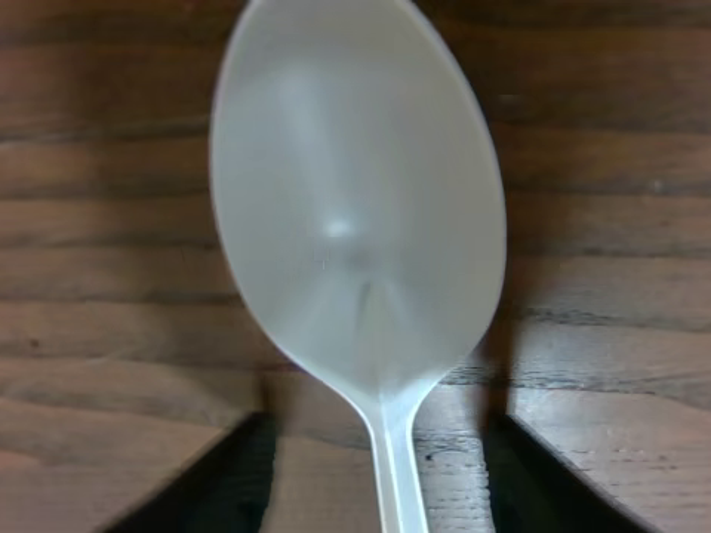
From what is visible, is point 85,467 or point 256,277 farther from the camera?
point 85,467

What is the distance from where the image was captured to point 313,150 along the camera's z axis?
0.214ft

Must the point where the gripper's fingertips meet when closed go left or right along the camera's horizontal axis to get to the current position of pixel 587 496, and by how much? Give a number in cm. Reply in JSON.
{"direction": "right", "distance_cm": 2.7}

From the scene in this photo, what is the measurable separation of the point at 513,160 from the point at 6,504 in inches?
5.55

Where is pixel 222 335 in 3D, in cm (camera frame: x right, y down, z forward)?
(-2.4, 1.2, 8.8)

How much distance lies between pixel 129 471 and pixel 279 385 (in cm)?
4.7

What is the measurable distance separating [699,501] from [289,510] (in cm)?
9.2

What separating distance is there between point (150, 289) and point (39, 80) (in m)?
0.035

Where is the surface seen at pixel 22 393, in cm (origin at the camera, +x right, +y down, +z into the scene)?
(-6.8, 2.6, 10.0)

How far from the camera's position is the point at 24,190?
0.077 meters

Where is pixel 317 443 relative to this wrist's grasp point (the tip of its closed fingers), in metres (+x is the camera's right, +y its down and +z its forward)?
(-0.011, 0.003, 0.006)

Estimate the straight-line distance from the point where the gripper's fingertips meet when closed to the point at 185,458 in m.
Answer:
0.042

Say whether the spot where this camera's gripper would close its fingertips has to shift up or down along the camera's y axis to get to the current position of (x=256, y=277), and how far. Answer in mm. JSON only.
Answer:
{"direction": "up", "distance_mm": 32}

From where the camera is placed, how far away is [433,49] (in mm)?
60

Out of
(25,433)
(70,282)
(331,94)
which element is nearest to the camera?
(331,94)

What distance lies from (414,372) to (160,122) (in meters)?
0.054

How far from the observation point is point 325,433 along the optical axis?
99 millimetres

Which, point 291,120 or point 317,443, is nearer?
point 291,120

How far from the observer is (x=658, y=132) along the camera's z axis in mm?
64

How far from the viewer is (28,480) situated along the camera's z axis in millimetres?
115

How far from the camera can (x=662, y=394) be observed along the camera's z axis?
8.7 cm

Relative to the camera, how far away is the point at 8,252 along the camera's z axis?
0.083 meters

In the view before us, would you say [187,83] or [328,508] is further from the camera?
[328,508]

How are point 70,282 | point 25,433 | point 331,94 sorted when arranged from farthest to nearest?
point 25,433 → point 70,282 → point 331,94

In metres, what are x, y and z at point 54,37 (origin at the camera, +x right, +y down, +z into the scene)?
(-0.040, -0.031, 0.065)

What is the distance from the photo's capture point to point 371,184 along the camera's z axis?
6.6cm
